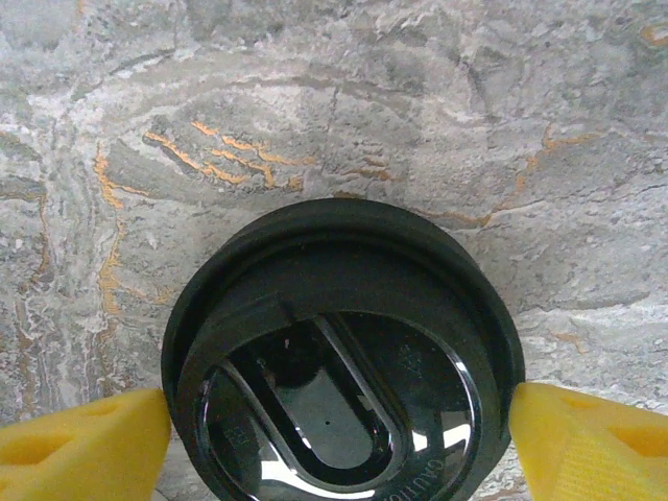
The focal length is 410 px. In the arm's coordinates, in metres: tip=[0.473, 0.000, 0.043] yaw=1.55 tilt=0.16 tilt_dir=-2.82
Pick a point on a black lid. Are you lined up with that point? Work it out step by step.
Black lid: pixel (339, 365)
Going straight down, the gripper lands at: (340, 405)
Gap right in the image ≈ 0.001 m
Gap up in the image ≈ 0.016 m
Image right, in the arm's axes = (cos(yaw), sin(yaw)) = (cos(1.55), sin(1.55)) = (0.021, 1.000)
Image up, in the arm's axes = (-sin(yaw), cos(yaw)) = (-1.000, 0.021)
Move = gap right × image right + gap up × image up = 0.001 × (0.021, 1.000) + 0.016 × (-1.000, 0.021) = (-0.016, 0.001) m
New position = tip + move = (0.473, 0.000) + (-0.016, 0.001) = (0.457, 0.001) m
Length of the move = √((-0.016)² + 0.001²) = 0.016 m
Lined up (within 0.02 m)? 0.016 < 0.02, so yes
